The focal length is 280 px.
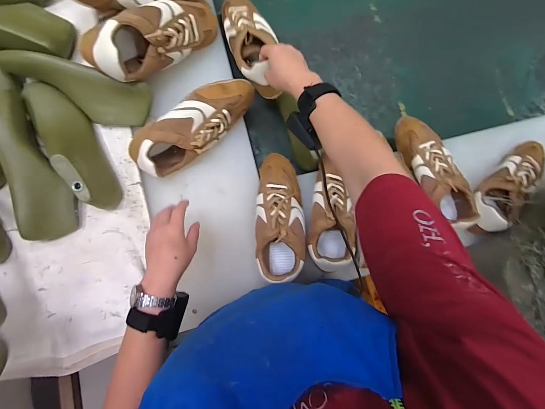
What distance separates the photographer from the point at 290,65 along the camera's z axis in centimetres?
43.7

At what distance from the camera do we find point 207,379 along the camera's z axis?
229 mm

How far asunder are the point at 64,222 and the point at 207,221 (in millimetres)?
261

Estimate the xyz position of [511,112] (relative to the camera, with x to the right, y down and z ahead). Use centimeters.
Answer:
(59.5, -22.8, 68.8)

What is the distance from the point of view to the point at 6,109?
47.6 cm

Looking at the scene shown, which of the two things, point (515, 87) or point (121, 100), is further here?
point (515, 87)

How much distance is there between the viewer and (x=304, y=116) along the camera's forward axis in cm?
40.4

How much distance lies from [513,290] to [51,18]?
995mm

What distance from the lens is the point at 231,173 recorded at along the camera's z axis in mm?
565

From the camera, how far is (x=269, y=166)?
1.790 feet

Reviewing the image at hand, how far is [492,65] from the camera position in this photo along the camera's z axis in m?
0.680

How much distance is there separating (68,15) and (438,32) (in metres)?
0.832

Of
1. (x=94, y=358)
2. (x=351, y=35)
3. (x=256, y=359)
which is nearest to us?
(x=256, y=359)

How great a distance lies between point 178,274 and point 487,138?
0.749 meters

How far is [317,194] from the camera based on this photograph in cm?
54.0

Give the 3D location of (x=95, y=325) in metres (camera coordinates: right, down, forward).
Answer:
(-0.347, 0.238, 0.542)

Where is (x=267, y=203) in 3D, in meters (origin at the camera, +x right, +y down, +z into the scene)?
(-0.009, -0.002, 0.525)

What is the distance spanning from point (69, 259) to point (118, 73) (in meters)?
0.362

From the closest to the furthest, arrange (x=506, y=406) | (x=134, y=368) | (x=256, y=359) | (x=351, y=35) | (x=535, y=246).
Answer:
(x=506, y=406) < (x=256, y=359) < (x=134, y=368) < (x=535, y=246) < (x=351, y=35)

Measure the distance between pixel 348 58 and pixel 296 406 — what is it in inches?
27.73

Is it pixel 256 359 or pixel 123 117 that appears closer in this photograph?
pixel 256 359

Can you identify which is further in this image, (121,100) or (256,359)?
(121,100)

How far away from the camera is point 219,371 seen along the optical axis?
0.233m
